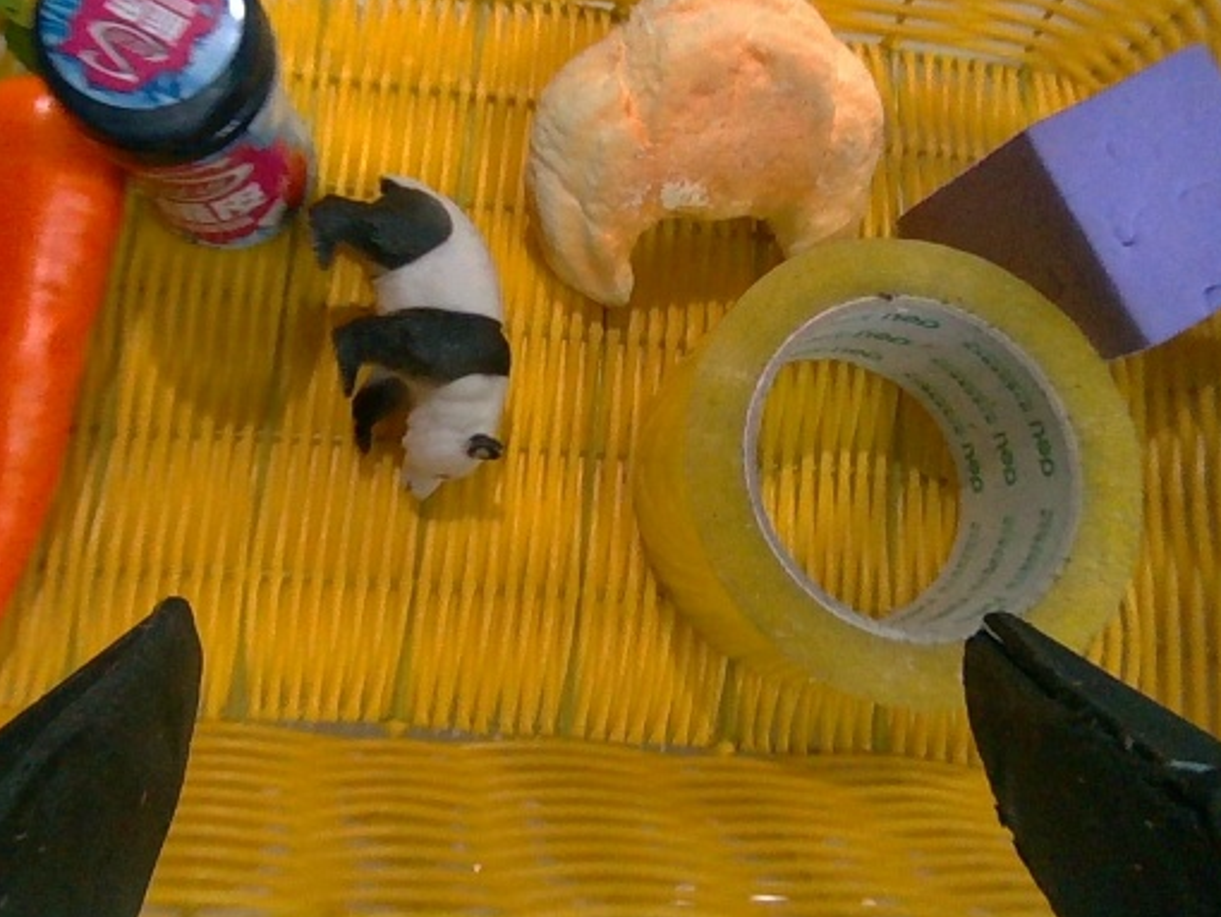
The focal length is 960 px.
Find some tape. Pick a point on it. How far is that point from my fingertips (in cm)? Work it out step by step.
Where the fingertips would meet: pixel (569, 640), depth ~ 10.2 cm
Tape: pixel (1028, 408), depth ~ 22.8 cm
Forward = object depth - fingertip depth = 22.8 - 10.2 = 12.6 cm
Right of the fingertips ~ 12.1 cm
Down from the fingertips ~ -2.9 cm
Straight-line distance = sqrt(forward**2 + right**2 + down**2) = sqrt(12.6**2 + 12.1**2 + (-2.9)**2) = 17.7 cm
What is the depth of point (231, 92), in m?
0.192
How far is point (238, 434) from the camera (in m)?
0.255
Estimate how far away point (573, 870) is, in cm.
20.0
